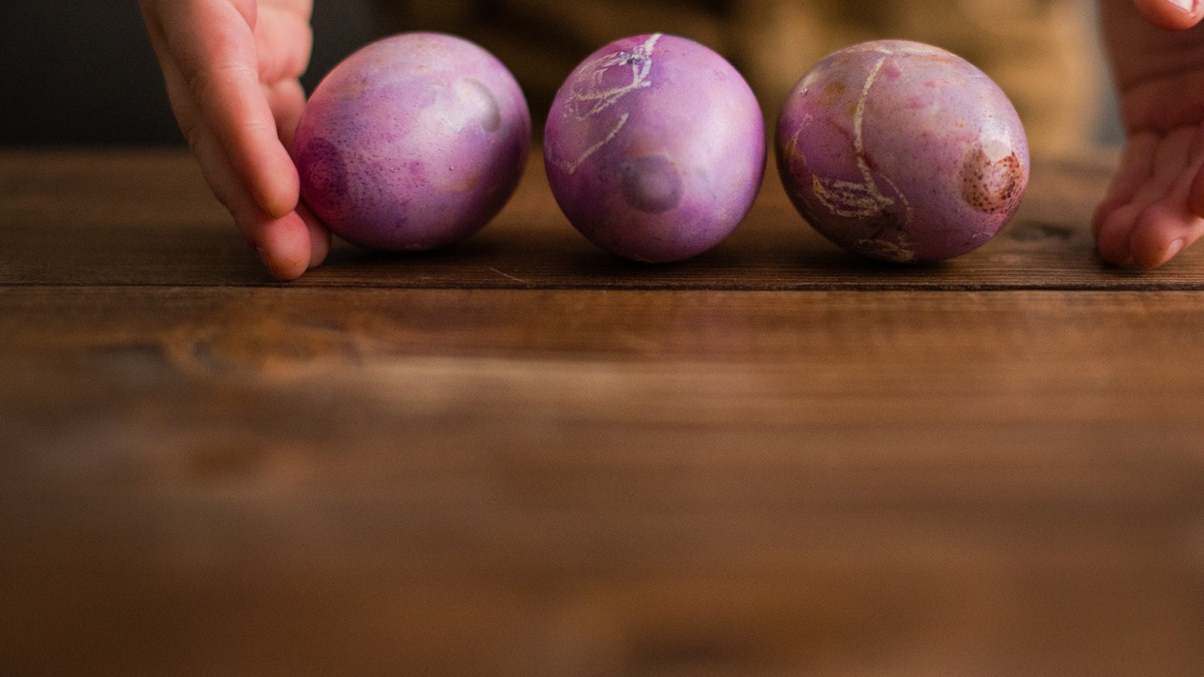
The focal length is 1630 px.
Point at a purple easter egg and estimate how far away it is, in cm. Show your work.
Pixel: (900, 152)
Edges: (779, 120), (1025, 186)
Span in pixels = sqrt((1025 - 779)^2 + (186 - 120)^2) = 255 px
Real span ≈ 5.2 cm
Depth = focal length * real span / span in pixels = 1630 * 5.2 / 255 = 33.2 cm
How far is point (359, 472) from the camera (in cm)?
25.6
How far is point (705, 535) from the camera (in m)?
0.24
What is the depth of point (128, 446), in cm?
26.4
